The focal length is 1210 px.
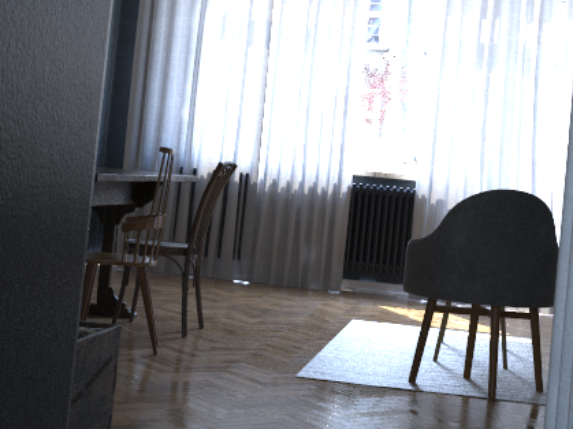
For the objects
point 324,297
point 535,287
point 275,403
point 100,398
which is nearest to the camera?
point 100,398

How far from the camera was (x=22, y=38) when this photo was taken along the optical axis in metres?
2.39

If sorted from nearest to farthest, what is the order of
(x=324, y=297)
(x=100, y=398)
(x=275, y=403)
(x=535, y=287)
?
(x=100, y=398) < (x=275, y=403) < (x=535, y=287) < (x=324, y=297)

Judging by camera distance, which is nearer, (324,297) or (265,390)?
(265,390)

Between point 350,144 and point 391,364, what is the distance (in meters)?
3.10

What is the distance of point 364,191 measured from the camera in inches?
326

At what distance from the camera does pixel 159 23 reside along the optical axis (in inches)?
333

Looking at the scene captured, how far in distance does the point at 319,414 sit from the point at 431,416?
16.4 inches

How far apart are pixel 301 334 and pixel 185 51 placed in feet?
9.81

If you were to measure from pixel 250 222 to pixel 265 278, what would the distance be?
15.5 inches

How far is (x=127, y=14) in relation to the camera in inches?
340

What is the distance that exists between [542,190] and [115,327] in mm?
4984

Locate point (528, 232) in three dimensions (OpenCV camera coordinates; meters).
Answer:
(0.94, 0.07, 4.68)

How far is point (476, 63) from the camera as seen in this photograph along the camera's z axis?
8.03m

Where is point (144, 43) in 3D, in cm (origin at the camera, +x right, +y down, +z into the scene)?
(-99, -120, 845)

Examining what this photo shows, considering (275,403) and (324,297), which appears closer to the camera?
(275,403)

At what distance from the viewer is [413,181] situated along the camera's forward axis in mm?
8334

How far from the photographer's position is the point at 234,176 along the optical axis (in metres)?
8.33

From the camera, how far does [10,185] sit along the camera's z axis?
95.4 inches

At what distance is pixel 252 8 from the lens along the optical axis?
829cm

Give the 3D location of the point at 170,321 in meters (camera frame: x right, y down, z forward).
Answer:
(-0.57, 0.52, 6.10)

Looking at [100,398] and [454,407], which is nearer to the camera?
[100,398]

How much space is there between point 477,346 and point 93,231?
3472 millimetres
